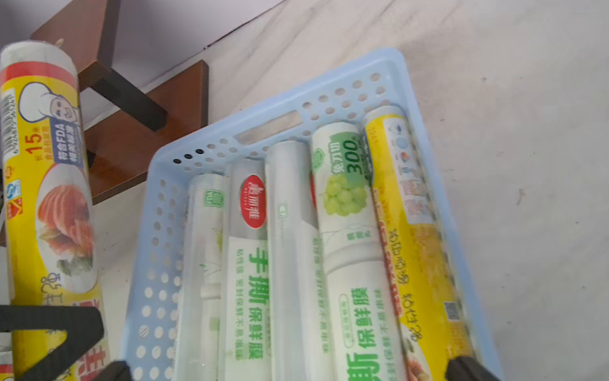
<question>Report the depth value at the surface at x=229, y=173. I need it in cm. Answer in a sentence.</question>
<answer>The surface at x=229, y=173 sits 32.7 cm from the camera.</answer>
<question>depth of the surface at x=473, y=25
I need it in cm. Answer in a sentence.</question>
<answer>Relative to the camera, the surface at x=473, y=25 sits at a depth of 32.5 cm.</answer>
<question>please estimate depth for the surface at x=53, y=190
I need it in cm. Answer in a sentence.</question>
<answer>The distance between the lens and the surface at x=53, y=190 is 17.5 cm.</answer>
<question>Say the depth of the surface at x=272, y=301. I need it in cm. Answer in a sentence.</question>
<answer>The surface at x=272, y=301 has a depth from the camera of 25.8 cm.</answer>
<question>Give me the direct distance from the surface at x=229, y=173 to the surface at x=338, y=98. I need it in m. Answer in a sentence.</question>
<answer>The vector from the surface at x=229, y=173 to the surface at x=338, y=98 has a length of 0.128 m.</answer>
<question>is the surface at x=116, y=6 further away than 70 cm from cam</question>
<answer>No.</answer>
